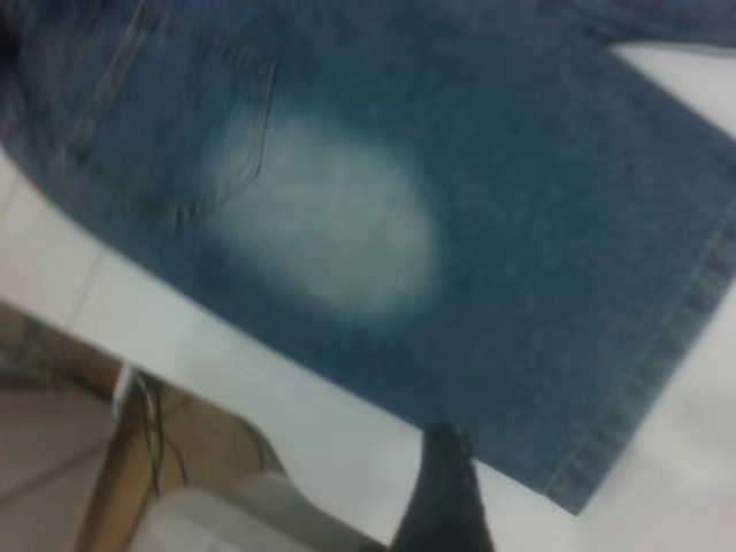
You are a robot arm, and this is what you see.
Q: If you measured straight from the leg near [483, 207] to point [633, 385] with a ruler, what would you get? (in cm) Digits only.
A: 12.5
Q: How far away does the leg near [483, 207] sit from the point where this was shot? (in cm) Digits only.
A: 40.0
Q: What distance separates point [455, 311] from the camera? (in cm) Digits only.
A: 39.7
Q: From point [551, 527], how far is point [633, 87]? (in cm) Digits only.
A: 24.8
Q: Camera distance of point [633, 87]? (in cm) Digits only.
A: 39.4
Q: distance from point [495, 504] to point [455, 311]? (in cm) Digits only.
A: 11.2
Q: What's the camera's distance to point [639, 365]? (in cm) Digits only.
A: 36.5
Q: please estimate depth for point [495, 504]
(in cm) Digits only.
A: 39.9
